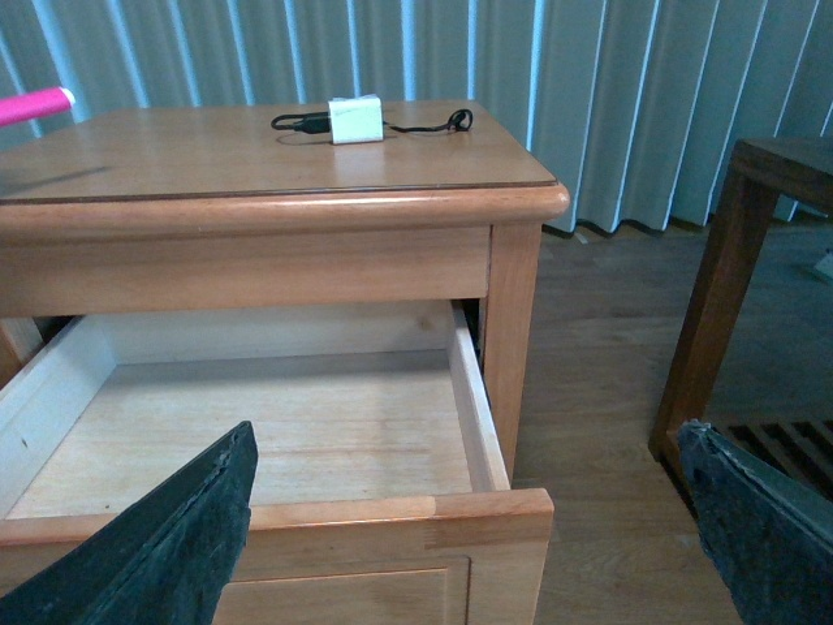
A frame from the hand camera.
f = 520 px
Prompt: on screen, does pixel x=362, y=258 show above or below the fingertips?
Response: above

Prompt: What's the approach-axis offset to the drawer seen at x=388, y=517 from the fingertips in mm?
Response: 82

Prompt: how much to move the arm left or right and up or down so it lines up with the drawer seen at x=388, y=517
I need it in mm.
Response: 21 to the left, 126 down

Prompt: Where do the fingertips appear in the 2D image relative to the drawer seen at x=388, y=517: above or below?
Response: above

